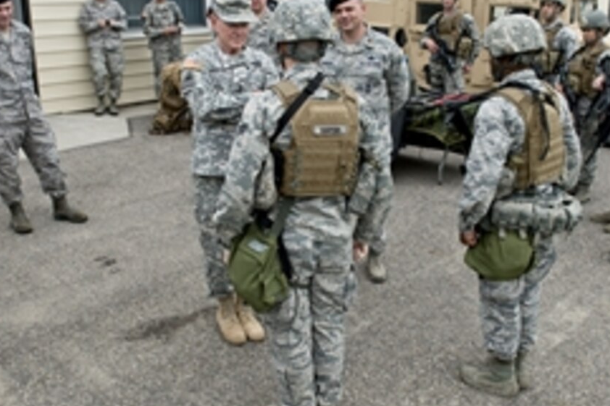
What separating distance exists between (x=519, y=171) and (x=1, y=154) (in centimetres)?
396

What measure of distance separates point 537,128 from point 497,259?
60 centimetres

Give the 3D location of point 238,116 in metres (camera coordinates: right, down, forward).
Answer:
(-0.33, -0.43, 3.41)

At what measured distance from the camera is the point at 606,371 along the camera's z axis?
11.6ft

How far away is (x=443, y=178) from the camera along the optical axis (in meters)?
6.96

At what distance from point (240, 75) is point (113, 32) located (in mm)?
6483

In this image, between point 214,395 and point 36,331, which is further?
point 36,331

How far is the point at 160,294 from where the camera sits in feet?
14.4

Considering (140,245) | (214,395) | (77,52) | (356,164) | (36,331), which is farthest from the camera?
(77,52)

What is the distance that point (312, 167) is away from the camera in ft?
8.46

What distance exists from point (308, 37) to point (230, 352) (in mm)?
1874

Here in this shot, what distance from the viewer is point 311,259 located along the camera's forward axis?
2718 mm

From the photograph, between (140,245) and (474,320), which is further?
(140,245)

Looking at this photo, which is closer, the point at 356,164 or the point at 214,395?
the point at 356,164

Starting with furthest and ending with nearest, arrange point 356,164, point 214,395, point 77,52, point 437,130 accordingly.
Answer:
1. point 77,52
2. point 437,130
3. point 214,395
4. point 356,164

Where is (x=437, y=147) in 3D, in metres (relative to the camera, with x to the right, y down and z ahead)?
(1.31, -0.55, 6.76)

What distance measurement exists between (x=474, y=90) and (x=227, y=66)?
5833 mm

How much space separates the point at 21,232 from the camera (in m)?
5.40

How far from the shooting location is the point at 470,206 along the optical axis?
2.93 meters

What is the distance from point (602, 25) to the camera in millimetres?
5918

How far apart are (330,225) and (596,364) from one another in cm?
184

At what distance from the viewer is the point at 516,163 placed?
2921 mm

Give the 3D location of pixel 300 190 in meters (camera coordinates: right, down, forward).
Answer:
(-0.02, -0.05, 2.62)
